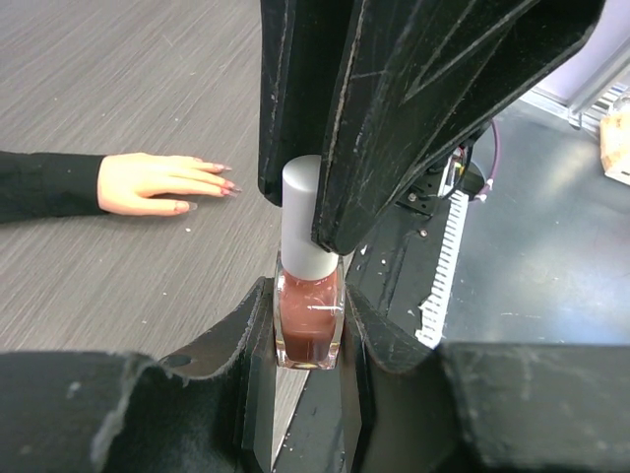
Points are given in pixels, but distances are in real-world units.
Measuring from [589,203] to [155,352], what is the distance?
2.176 feet

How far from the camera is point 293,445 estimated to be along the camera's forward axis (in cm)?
36.1

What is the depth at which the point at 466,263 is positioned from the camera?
1.660 feet

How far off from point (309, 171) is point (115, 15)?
67.7 centimetres

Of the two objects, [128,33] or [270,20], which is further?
[128,33]

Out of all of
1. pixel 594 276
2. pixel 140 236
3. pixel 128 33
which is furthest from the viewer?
pixel 128 33

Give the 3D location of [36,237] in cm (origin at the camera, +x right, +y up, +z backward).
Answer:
(-29.5, 0.1, -40.4)

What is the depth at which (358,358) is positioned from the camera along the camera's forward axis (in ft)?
0.262

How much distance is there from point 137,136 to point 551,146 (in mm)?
659

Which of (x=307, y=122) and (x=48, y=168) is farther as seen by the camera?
(x=48, y=168)

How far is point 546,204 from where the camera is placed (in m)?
0.592

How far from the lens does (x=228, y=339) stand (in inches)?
3.47

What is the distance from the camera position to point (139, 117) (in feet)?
1.666

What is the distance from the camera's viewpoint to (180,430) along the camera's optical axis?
47mm

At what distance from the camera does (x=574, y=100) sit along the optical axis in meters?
0.716

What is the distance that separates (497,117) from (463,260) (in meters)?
0.313

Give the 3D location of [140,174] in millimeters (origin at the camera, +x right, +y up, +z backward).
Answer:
(-191, 69, -418)
